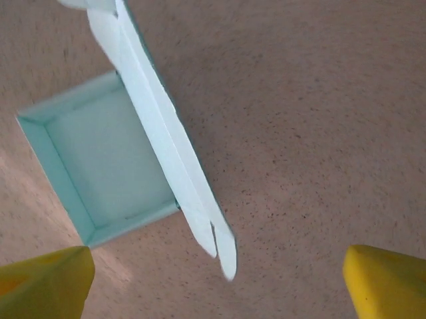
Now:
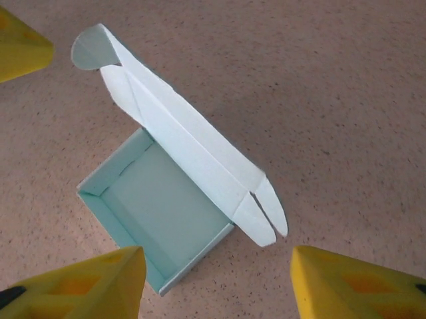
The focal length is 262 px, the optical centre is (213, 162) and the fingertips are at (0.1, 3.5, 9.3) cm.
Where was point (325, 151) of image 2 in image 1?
[297, 135]
